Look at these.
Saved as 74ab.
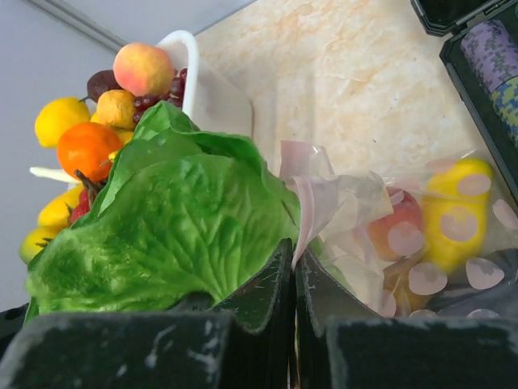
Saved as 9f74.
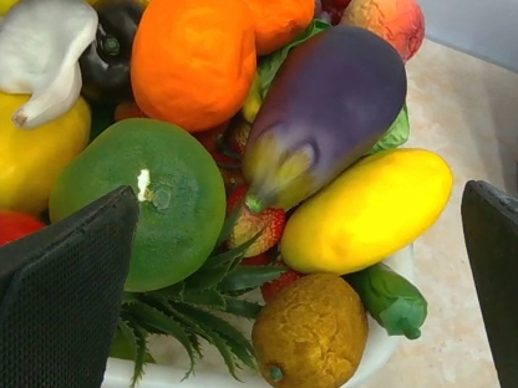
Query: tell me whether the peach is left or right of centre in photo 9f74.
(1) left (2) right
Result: (2) right
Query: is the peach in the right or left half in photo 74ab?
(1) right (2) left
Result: (2) left
